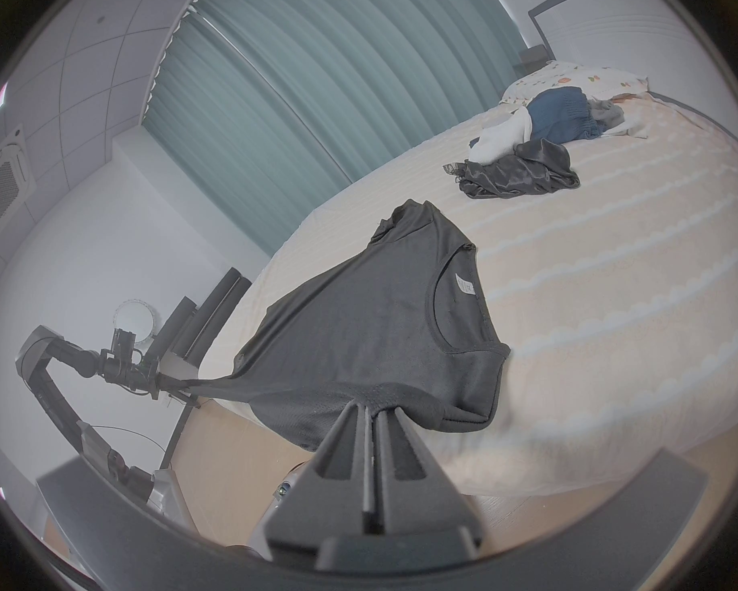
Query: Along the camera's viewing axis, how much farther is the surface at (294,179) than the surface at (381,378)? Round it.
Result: 5 feet
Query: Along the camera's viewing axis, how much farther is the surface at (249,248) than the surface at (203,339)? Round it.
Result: 2 feet
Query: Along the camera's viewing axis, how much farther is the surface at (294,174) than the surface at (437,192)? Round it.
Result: 4 feet
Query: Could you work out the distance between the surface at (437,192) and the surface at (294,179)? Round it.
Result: 6 feet
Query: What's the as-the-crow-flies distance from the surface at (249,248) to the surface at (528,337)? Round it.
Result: 10 feet
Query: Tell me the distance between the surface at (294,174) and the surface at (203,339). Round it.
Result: 6 feet
